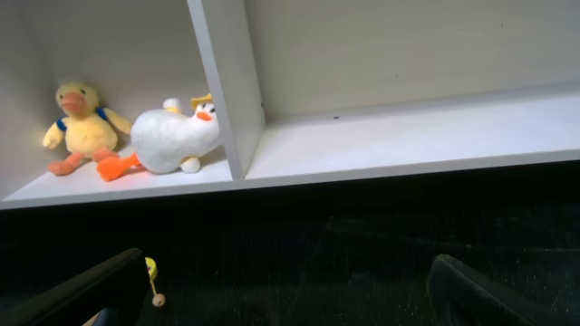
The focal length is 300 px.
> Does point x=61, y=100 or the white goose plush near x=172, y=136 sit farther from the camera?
Point x=61, y=100 is the farther one.
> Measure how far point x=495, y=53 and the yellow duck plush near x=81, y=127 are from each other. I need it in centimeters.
About 58.5 cm.
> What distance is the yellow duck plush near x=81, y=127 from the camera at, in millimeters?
Around 414 mm.
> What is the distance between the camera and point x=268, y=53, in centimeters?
Somewhere near 42.5 cm.
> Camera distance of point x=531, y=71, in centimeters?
It's about 41.2 cm away.
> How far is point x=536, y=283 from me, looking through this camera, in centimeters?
Close to 26.0 cm.
